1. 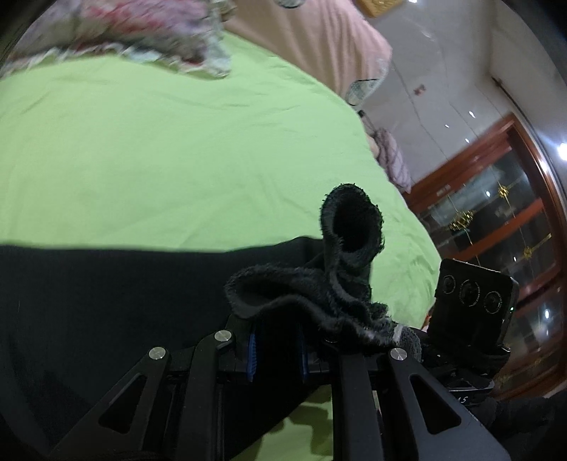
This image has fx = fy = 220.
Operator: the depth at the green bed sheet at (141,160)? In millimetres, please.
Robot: ~146 mm
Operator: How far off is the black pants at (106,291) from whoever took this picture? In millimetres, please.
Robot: ~92 mm
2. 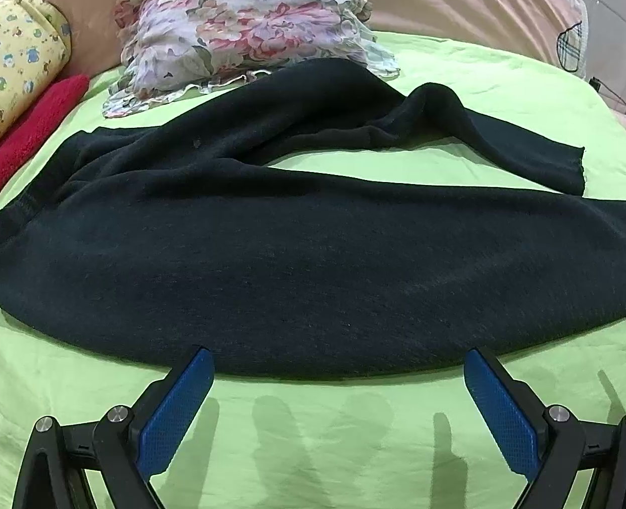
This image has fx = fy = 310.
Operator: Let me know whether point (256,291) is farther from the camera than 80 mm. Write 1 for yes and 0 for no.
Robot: 1
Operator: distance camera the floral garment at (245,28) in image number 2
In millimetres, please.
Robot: ~354 mm
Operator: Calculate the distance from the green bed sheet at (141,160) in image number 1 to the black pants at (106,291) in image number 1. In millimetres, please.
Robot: ~109 mm
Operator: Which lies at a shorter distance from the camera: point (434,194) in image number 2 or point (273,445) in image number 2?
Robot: point (273,445) in image number 2
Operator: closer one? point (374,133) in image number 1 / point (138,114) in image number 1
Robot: point (138,114) in image number 1
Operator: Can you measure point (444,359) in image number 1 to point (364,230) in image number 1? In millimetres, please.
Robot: ~140 mm
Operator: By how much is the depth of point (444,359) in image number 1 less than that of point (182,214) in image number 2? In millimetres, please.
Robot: 82 mm
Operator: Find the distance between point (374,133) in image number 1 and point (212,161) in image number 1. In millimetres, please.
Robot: ~1484 mm
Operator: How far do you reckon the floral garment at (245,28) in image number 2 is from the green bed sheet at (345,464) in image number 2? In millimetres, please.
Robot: ~497 mm
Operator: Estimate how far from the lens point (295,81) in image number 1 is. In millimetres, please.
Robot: ~439 mm
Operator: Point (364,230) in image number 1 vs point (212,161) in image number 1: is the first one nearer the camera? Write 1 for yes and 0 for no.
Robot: 1
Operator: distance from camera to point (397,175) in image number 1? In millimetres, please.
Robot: ~1298 mm
